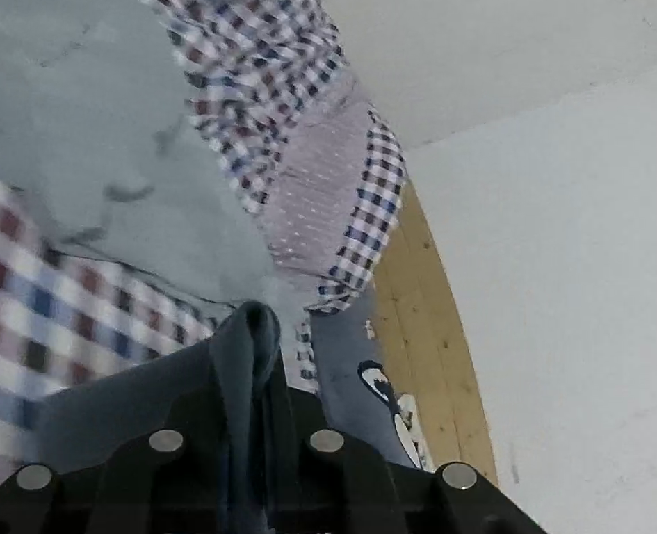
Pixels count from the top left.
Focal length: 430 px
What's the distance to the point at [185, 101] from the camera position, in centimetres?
48.7 cm, roughly.
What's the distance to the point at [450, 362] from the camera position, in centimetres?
128.8 cm, roughly.
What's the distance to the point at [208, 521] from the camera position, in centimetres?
6.7 cm, roughly.
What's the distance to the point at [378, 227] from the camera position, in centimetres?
101.1 cm, roughly.
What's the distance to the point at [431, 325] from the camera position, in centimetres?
135.6 cm, roughly.
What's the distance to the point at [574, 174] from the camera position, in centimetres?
146.2 cm, roughly.
